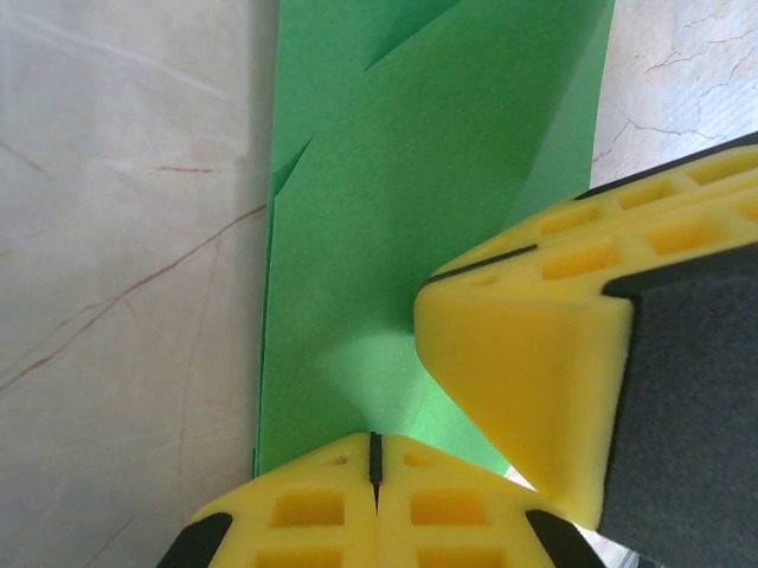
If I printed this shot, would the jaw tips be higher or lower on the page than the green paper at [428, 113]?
lower
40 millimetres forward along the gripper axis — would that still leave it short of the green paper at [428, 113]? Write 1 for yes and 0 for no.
0
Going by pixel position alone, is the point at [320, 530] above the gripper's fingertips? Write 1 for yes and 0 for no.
0
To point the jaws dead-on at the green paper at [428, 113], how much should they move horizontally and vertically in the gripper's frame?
right: 9 millimetres and up: 64 millimetres
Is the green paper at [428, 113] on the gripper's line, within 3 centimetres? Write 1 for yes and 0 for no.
0
